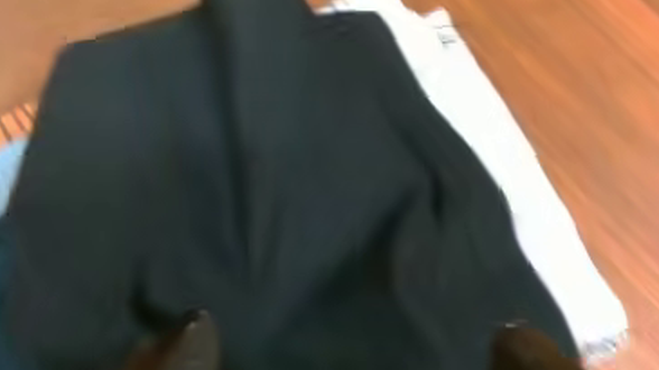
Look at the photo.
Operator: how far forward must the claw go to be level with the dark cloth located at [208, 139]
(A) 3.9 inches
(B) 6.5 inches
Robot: B
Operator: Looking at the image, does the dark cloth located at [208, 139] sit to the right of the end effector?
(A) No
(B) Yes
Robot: A
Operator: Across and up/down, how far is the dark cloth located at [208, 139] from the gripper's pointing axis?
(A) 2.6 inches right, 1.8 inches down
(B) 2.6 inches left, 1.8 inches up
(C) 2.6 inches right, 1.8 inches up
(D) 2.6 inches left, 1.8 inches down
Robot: D
